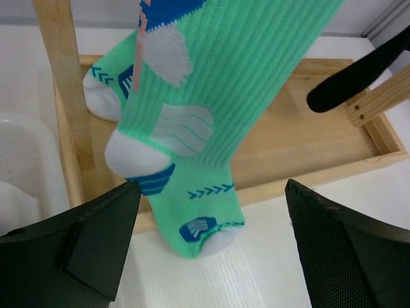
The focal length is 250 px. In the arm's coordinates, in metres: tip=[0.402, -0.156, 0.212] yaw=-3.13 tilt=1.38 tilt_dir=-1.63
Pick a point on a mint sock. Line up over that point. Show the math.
Mint sock: at (256, 77)
Going straight down, the gripper lands at: (168, 234)
Gap right in the image: about 0.012 m
Gap up in the image: about 0.047 m
Image right, in the arm's axes = (cos(yaw), sin(yaw)) = (cos(-3.13), sin(-3.13)) = (-1.000, -0.012)
Image up, in the arm's axes = (-sin(yaw), cos(yaw)) = (0.012, -1.000)
Move = gap right * image right + gap up * image up = 0.012 * (-1.000, -0.012) + 0.047 * (0.012, -1.000) = (-0.011, -0.047) m
New position = tip + move = (0.402, -0.156) + (-0.011, -0.047) = (0.391, -0.203) m
Length of the move = sqrt((-0.011)^2 + (-0.047)^2) = 0.048 m
Already lined up (within 0.02 m)? 0.048 >= 0.02, so no
